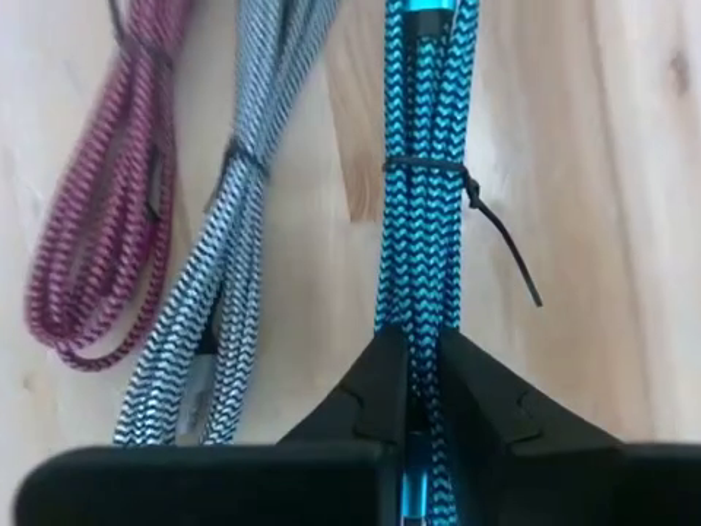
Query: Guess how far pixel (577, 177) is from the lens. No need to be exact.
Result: 13 centimeters
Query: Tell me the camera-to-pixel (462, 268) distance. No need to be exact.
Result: 13 centimeters
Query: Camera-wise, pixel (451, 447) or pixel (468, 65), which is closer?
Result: Pixel (451, 447)
